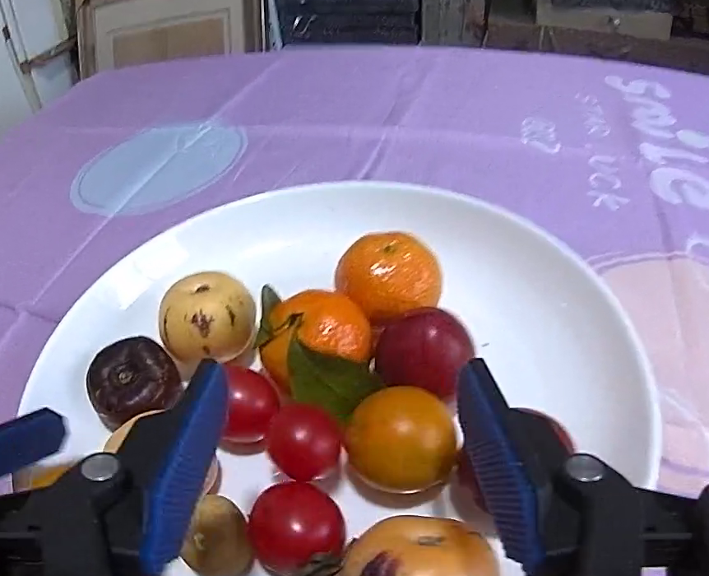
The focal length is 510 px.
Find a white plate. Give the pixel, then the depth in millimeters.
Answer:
(555, 280), 223 millimeters

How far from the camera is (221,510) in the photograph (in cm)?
15.1

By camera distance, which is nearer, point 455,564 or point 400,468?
point 455,564

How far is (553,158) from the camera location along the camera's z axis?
0.353 m

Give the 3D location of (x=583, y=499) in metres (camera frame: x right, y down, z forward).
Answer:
(0.037, 0.035, 0.070)

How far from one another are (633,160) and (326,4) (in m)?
1.099

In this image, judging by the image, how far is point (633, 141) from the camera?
14.27 inches

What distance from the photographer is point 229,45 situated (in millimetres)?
1192

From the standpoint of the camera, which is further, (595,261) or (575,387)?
(595,261)

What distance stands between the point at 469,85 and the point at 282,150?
0.206 metres

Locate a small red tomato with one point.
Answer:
(304, 442)

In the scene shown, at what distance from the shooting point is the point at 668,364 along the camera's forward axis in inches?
8.45

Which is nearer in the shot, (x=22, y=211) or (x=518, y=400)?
(x=518, y=400)

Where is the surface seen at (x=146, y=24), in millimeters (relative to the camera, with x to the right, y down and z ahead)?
(-588, -737, 1199)

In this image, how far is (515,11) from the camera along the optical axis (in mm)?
1118

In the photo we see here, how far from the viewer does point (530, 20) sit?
1.063 metres

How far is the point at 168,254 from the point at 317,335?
0.117 meters

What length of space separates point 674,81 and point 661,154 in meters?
0.200

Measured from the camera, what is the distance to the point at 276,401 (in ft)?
0.621
